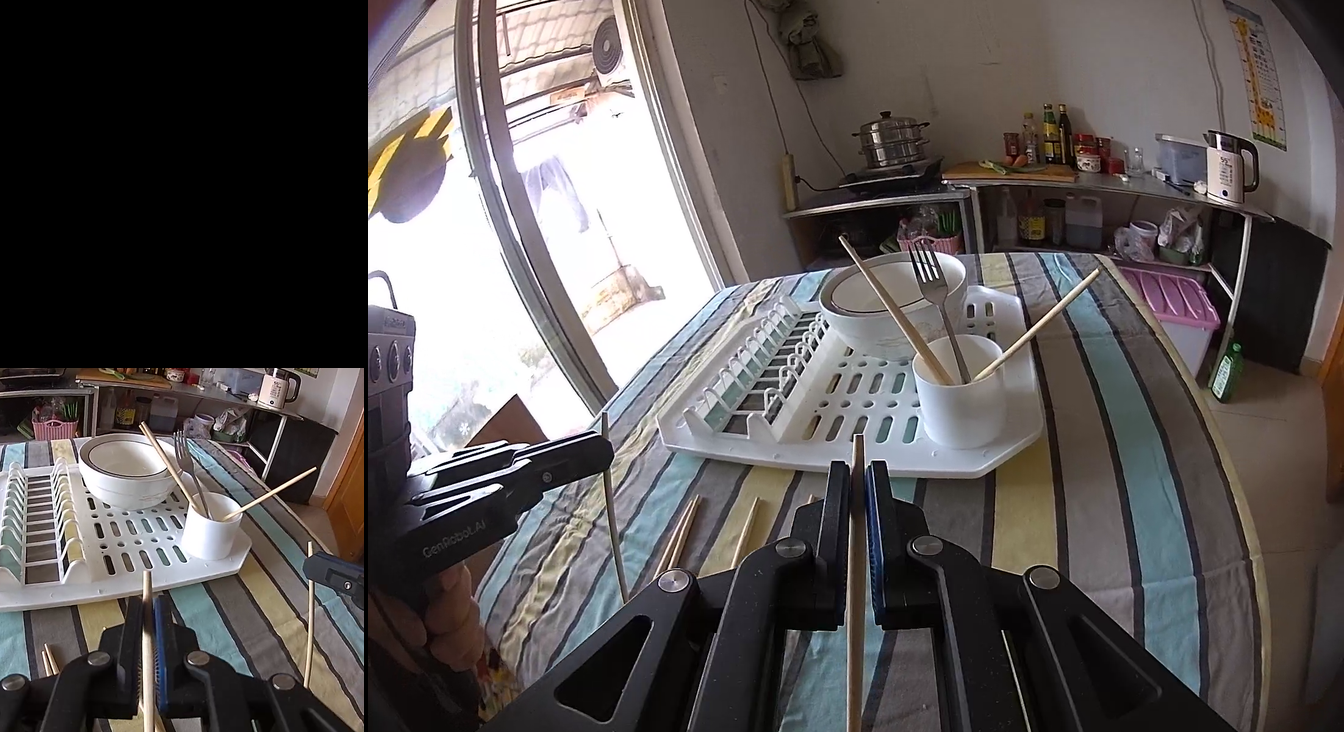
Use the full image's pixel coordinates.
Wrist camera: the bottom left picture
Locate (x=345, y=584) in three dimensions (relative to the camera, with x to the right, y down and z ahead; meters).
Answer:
(0.109, 0.024, 0.158)

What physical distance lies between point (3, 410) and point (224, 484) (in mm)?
1209

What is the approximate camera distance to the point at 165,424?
1509 millimetres

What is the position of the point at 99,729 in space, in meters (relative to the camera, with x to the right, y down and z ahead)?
(-0.062, 0.150, 0.187)

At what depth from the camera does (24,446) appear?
48.8 centimetres

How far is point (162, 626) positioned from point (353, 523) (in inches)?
77.19

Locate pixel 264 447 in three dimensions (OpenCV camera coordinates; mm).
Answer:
(532, -631, 1611)

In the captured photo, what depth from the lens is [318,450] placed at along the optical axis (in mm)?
1801

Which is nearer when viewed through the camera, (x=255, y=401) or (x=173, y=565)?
(x=173, y=565)

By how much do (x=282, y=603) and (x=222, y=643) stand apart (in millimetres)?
112

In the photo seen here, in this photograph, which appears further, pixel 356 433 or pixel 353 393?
pixel 356 433

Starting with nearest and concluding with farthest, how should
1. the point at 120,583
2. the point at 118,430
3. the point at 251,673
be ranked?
the point at 251,673, the point at 120,583, the point at 118,430

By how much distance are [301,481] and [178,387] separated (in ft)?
4.109

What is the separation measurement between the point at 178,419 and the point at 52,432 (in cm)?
79.5

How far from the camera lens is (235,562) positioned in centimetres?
35.1

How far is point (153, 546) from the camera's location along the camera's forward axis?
35.4 cm

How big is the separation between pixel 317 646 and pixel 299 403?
2014mm

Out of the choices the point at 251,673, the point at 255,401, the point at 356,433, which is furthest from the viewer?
the point at 356,433

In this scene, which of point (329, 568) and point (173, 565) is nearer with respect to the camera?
point (329, 568)

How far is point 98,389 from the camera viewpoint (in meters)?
1.026

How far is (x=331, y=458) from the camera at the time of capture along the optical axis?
6.134 ft

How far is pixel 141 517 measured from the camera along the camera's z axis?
15.49 inches

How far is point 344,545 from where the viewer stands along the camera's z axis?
170.9 cm
